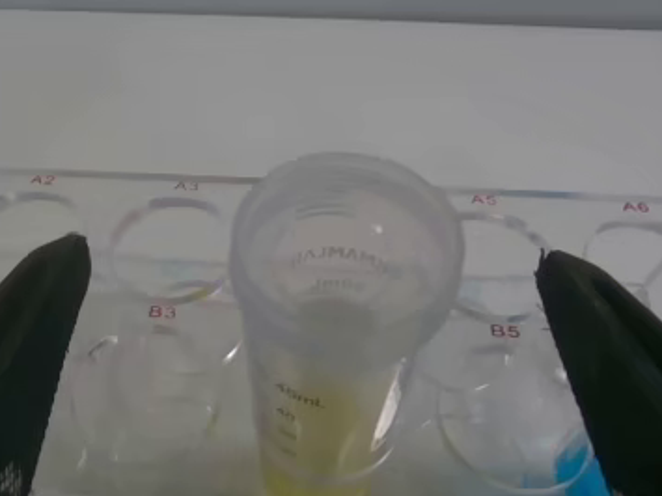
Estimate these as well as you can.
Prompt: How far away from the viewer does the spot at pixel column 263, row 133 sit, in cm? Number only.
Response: 27.3

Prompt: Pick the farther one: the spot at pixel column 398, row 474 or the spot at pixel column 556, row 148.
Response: spot at pixel column 556, row 148

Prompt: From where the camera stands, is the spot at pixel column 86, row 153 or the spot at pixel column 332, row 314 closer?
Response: spot at pixel column 332, row 314

